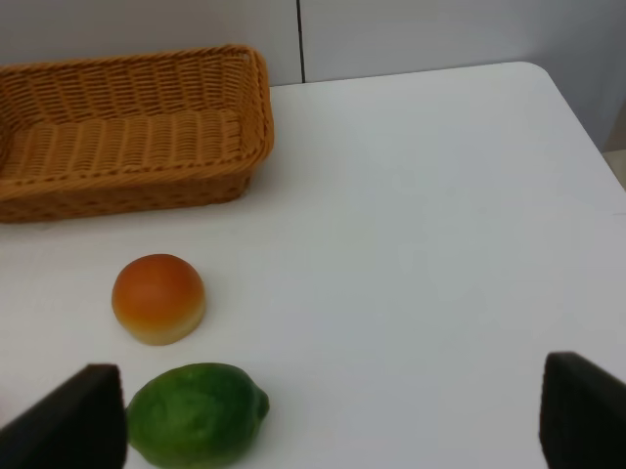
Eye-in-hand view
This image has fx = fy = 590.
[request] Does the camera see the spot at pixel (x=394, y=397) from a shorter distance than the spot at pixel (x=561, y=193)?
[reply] Yes.
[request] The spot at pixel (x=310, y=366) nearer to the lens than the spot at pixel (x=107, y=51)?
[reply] Yes.
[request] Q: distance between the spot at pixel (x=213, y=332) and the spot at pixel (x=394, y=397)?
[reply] About 143mm.
